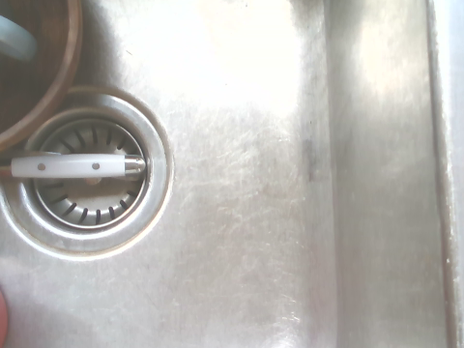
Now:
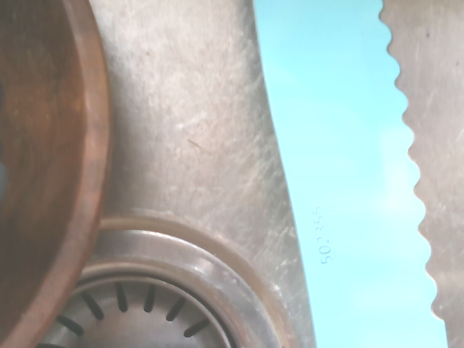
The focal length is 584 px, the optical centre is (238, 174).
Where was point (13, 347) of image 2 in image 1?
[35, 114]
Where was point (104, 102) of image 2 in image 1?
[77, 20]
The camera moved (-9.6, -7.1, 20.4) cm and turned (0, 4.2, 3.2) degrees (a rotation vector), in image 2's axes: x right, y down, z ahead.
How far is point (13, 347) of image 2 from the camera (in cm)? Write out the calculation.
Match in image 1: (35, 114)
Lens distortion: small
Without the rotation = (35, 114) rotated by (0, -4.2, -3.2) degrees = (-17, 125)
Disparity in y = 125 - 347 = -222 px
Pixels from centre = 125 - 174 = -49 px
Depth = (focal length × move down - pixels from centre × move ahead) / disparity = (584 × (-7.1) - (-49) × 20.4) / (-222) = (-4146.4 - (-999.6)) / (-222) = -3146.8 / (-222) = 14.2 cm
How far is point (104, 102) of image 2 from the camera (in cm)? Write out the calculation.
Match in image 1: (77, 20)
Lens distortion: small
Without the rotation = (77, 20) rotated by (0, -4.2, -3.2) degrees = (21, 27)
Disparity in x = 21 - 104 = -83 px
Pixels from centre = 21 - 238 = -217 px
Depth = (focal length × move right - pixels from centre × move ahead) / disparity = (584 × (-9.6) - (-217) × 20.4) / (-83) = (-5606.4 - (-4426.8)) / (-83) = -1179.6 / (-83) = 14.2 cm
